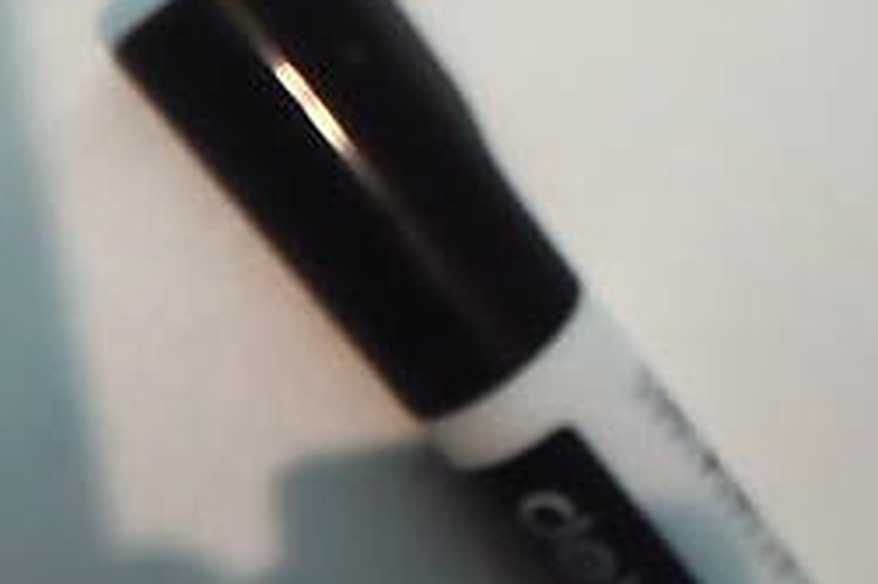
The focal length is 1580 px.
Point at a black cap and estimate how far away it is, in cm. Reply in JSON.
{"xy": [288, 68], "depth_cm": 9.6}
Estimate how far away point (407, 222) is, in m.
0.098
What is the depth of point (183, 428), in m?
0.107
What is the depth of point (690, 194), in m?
0.118
